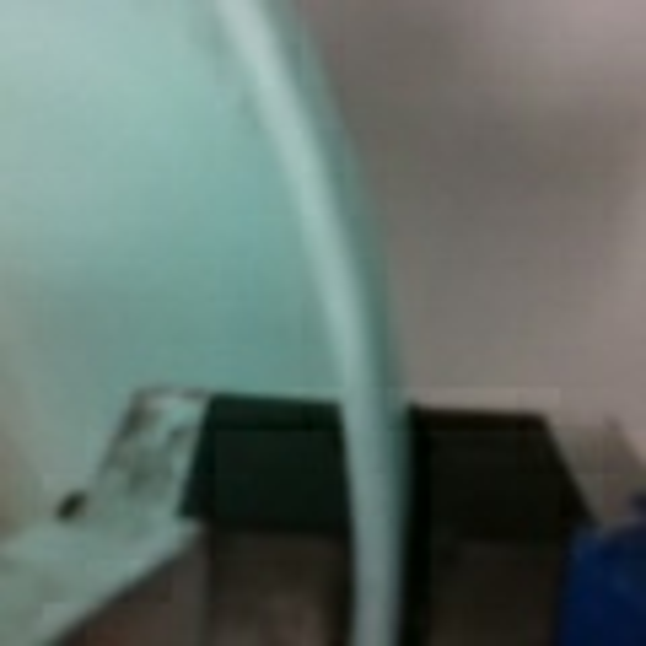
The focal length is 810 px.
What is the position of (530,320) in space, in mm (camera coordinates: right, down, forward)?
(38, -6, 171)

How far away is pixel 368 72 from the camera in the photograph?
6.42 inches

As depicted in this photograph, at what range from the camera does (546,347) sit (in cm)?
17.2

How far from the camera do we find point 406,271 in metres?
0.17

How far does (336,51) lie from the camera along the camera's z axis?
16.2 centimetres

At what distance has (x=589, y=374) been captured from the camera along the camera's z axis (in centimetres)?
17.3

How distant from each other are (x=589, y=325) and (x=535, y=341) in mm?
12

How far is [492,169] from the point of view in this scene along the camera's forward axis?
166mm

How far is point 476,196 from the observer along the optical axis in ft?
0.55

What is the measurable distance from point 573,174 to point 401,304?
43mm

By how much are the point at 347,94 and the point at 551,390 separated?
0.07 metres

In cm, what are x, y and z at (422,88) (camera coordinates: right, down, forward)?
(1.5, -5.2, 16.3)

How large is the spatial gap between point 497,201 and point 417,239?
0.71 inches

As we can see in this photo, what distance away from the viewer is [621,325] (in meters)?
0.17

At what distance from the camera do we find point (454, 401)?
0.569 ft

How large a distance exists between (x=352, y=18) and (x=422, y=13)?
14mm

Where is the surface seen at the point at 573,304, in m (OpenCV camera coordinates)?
(0.047, -0.009, 0.171)
